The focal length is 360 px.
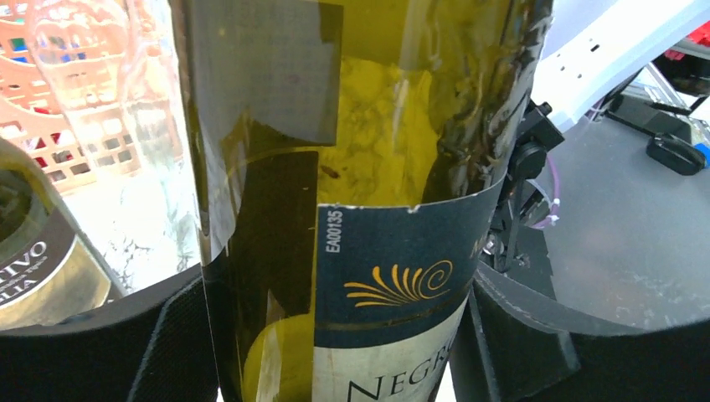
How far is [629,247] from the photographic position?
48.2cm

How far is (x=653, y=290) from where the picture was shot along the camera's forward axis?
0.444 m

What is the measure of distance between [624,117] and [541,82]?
1.501 ft

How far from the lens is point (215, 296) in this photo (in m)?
0.080

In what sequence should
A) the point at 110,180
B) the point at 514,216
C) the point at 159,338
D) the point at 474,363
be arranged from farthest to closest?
the point at 514,216 → the point at 110,180 → the point at 474,363 → the point at 159,338

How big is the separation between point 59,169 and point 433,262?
0.408 meters

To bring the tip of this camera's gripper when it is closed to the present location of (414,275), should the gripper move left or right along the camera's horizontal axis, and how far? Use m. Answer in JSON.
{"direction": "right", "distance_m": 0.018}

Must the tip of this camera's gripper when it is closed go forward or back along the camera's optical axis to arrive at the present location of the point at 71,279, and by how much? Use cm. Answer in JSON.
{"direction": "forward", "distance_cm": 4.5}

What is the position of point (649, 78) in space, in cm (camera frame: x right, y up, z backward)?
(68.2, 29.8, -84.0)

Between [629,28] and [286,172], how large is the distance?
391mm

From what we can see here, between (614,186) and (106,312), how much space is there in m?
0.663

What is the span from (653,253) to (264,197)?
23.48 inches

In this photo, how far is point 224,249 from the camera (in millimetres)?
71

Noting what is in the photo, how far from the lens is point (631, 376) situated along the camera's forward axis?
0.049m

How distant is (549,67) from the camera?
35.9 cm

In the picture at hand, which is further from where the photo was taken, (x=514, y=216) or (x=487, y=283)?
(x=514, y=216)

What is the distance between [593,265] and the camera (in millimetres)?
449

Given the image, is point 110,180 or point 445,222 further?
point 110,180

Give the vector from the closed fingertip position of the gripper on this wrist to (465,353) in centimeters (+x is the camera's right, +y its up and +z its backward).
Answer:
(4.0, -2.6, 3.9)

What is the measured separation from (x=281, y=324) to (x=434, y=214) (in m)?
0.037

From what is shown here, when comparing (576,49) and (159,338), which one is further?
(576,49)

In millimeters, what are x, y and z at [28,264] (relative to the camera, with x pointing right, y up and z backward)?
(-152, -27, -165)

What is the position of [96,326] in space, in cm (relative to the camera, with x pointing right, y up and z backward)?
(-4.9, -2.2, -6.7)

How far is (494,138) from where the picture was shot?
6.4cm

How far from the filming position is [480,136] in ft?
0.204

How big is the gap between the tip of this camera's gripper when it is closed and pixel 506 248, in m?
0.335

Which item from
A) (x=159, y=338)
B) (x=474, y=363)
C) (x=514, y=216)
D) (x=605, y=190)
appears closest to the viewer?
(x=159, y=338)
